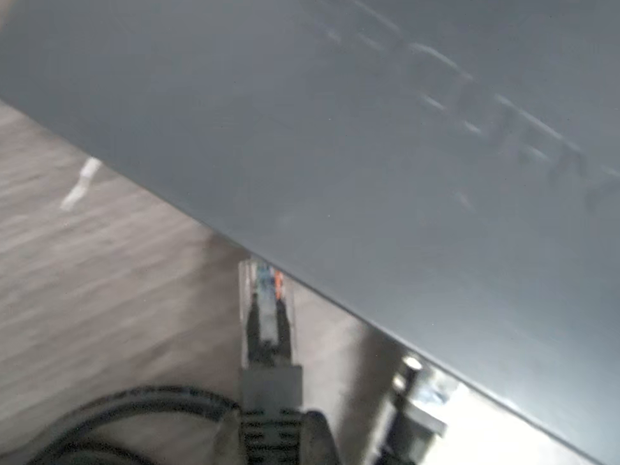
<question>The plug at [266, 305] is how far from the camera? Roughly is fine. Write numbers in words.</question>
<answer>four inches</answer>
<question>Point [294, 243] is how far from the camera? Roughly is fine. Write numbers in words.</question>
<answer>four inches</answer>
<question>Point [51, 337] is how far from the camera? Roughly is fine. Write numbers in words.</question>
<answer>four inches</answer>
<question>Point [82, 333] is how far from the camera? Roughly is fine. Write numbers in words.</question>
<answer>four inches</answer>
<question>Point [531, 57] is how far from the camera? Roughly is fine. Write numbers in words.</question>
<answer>four inches</answer>
